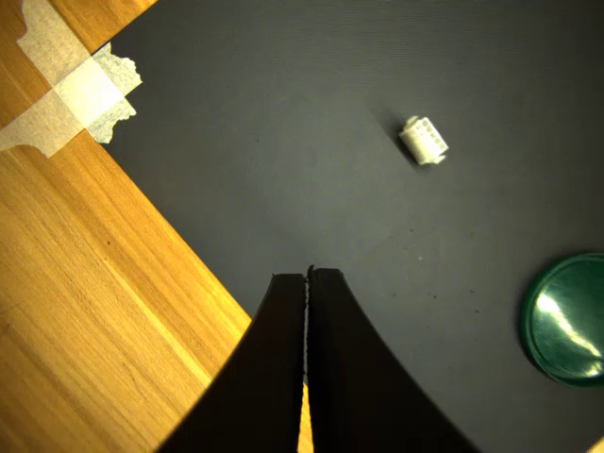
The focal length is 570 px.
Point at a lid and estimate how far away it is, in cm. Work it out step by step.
Location: (566, 318)
Endpoints: (561, 260), (561, 381)
Span in pixels = 381 − 260 = 121 px
Physical span ≈ 7.5 cm
Depth = focal length × physical span / span in pixels = 570 × 7.5 / 121 = 35.3 cm
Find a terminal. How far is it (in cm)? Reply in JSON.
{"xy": [423, 141], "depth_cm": 30.8}
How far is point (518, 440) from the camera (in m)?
0.343
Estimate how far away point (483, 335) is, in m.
0.340
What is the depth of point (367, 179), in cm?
32.6
